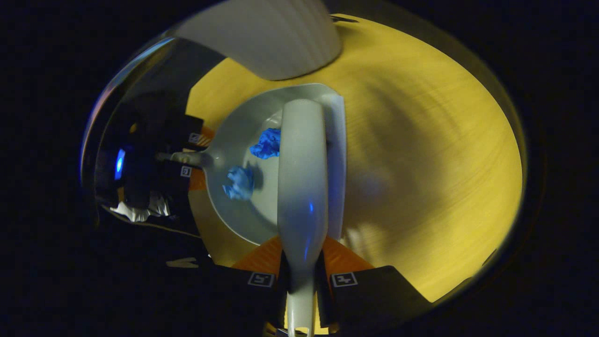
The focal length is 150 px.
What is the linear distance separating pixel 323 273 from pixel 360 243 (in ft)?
0.20

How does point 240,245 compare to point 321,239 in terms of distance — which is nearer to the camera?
point 321,239

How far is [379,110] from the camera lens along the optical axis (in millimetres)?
111

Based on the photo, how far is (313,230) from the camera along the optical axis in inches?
3.67

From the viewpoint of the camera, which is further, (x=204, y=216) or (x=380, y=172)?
(x=204, y=216)

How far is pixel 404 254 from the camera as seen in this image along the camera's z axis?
93 mm

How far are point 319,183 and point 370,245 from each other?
0.282 feet

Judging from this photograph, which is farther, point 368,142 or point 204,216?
point 204,216

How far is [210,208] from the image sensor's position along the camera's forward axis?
0.22 m

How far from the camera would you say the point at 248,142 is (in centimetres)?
17.1

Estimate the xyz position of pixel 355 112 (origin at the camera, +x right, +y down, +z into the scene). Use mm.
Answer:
(51, -63, 121)

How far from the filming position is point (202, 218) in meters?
0.23

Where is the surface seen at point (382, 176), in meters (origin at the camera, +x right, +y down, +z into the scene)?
(0.068, 0.004, 0.112)

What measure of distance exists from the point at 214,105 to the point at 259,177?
217 mm

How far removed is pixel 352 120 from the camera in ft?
0.40

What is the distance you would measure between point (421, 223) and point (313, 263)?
0.326 feet

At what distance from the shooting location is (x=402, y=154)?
0.10 metres
